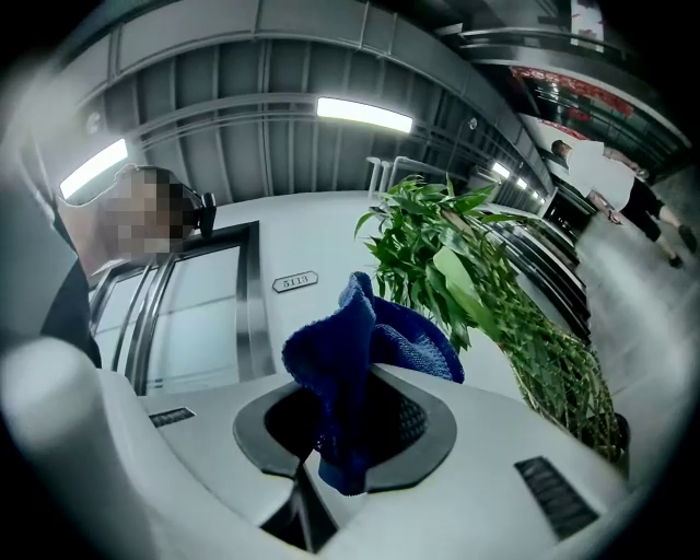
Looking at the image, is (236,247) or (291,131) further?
(291,131)

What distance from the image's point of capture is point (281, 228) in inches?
52.57

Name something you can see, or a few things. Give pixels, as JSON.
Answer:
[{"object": "blue cloth", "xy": [368, 349]}]

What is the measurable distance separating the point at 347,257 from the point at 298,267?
13.22 inches

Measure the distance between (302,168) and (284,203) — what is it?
21.59 inches

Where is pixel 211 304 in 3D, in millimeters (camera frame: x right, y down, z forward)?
(-832, 146, 825)

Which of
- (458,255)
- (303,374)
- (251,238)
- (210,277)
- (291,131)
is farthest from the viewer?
(291,131)

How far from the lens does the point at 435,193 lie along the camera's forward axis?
47.2cm

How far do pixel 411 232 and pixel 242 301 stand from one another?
926mm

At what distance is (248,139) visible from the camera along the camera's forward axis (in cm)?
129.5

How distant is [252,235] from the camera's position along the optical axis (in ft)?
3.898

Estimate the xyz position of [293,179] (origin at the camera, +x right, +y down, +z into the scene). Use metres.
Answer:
(-0.704, -1.263, 1.841)

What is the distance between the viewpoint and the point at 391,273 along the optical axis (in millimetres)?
736

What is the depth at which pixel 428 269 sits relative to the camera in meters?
0.412

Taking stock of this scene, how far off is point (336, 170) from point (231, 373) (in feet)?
7.677

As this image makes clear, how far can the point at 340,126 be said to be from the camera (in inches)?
60.86

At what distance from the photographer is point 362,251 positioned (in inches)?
47.15

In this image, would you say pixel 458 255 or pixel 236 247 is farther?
pixel 236 247
